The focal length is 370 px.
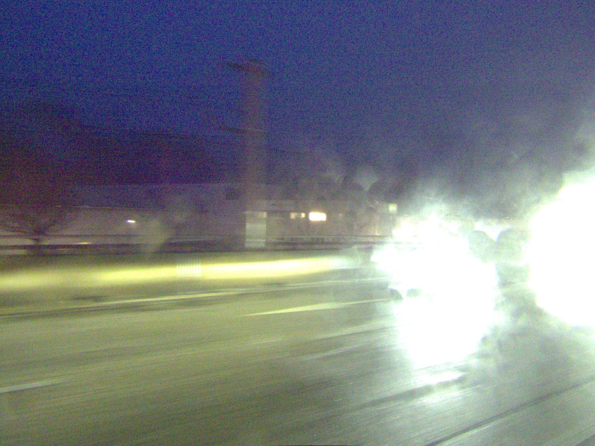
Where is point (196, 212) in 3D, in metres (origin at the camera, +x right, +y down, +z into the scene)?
(-19.16, -1.95, 71.14)

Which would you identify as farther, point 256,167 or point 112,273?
point 256,167

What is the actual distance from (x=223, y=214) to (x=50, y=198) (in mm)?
42466

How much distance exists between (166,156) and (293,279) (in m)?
13.5

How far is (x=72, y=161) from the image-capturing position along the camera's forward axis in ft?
97.1

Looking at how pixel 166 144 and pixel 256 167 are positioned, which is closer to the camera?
pixel 256 167

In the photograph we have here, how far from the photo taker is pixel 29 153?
27.5 meters

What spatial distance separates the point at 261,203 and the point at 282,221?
5468 cm

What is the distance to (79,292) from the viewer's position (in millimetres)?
6614

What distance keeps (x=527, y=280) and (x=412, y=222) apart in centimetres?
5267

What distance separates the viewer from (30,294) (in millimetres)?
6293

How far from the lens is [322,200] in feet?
193

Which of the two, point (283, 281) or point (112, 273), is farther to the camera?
point (283, 281)

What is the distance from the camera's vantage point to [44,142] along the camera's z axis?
29.0 metres

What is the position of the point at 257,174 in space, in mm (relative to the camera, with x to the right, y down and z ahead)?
(-919, -1090, 8662)

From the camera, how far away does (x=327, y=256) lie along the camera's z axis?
29.8 ft

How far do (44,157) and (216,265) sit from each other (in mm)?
26596

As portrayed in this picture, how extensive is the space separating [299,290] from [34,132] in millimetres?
29255

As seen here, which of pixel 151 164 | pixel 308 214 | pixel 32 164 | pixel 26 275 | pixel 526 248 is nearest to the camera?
pixel 26 275

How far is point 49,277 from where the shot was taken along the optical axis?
6.47 metres

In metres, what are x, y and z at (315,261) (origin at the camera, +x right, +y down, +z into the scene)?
(0.45, 0.91, 8.92)

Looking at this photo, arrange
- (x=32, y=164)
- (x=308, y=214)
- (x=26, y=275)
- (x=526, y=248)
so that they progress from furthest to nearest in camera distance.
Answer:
(x=308, y=214), (x=32, y=164), (x=526, y=248), (x=26, y=275)

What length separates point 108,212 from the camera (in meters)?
57.3
